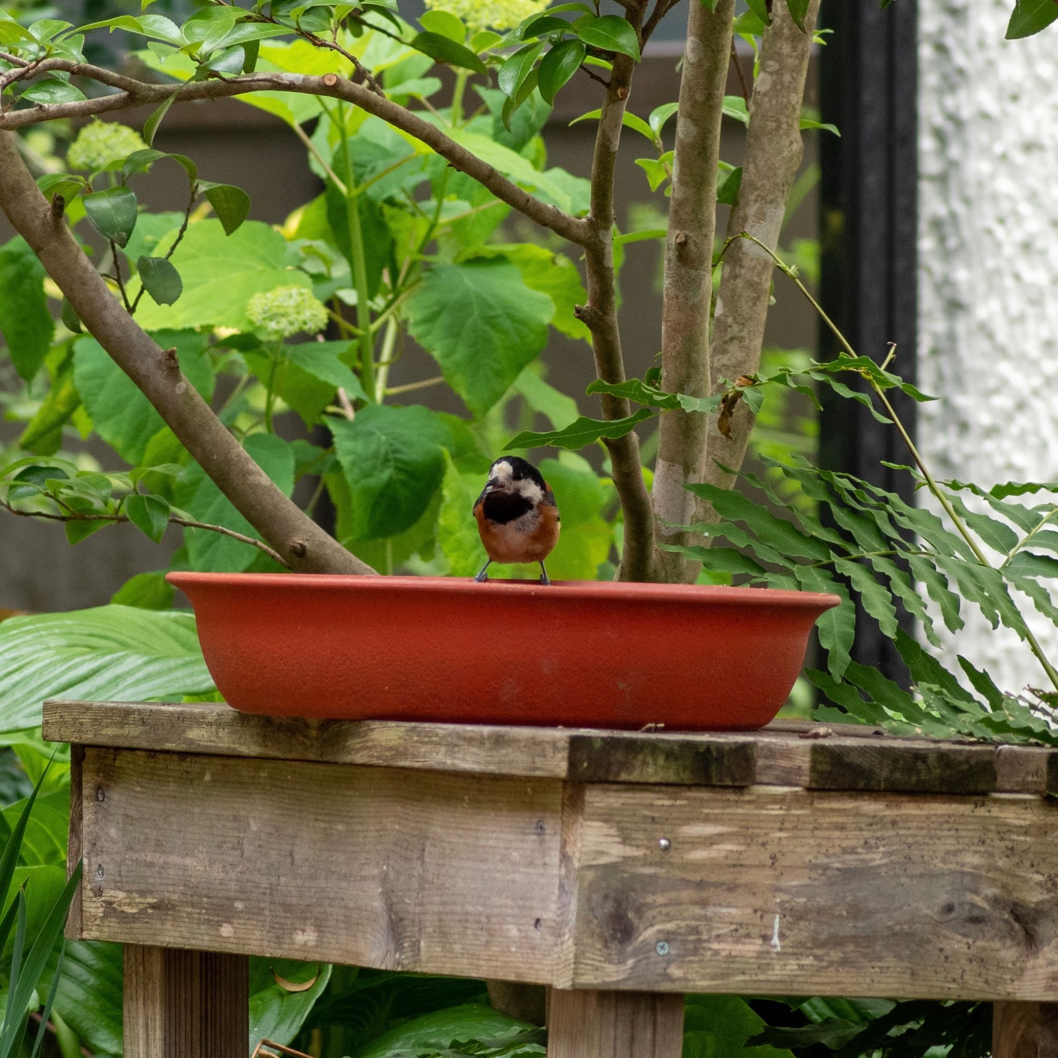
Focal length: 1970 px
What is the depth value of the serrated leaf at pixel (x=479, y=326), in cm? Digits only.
209.3
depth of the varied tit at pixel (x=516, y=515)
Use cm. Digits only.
146.1
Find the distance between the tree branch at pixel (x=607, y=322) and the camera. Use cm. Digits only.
160.4
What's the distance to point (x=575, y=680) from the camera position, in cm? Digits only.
133.9
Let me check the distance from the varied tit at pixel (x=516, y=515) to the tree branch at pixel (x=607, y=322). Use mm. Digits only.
225
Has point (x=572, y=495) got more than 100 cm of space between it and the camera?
yes
